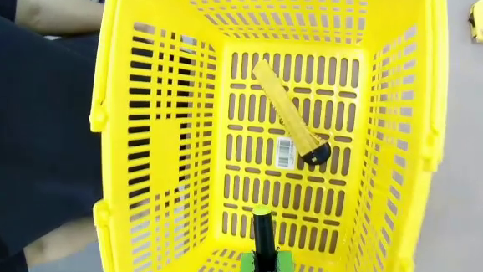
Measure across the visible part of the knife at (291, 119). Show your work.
Physical size ≈ 14.0 cm
Edges: (254, 70), (323, 162)
Size in pixels = √((323 - 254)² + (162 - 70)²) = 115 px
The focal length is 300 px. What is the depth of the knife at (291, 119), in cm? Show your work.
Depth = focal length × physical size / size in pixels = 300 × 14.0 / 115 = 36.5 cm
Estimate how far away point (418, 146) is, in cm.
16.9
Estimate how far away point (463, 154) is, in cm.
31.0
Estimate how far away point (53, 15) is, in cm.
35.5
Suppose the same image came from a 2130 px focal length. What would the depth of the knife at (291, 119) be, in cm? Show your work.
Depth = focal length × physical size / size in pixels = 2130 × 14.0 / 115 = 259.3 cm
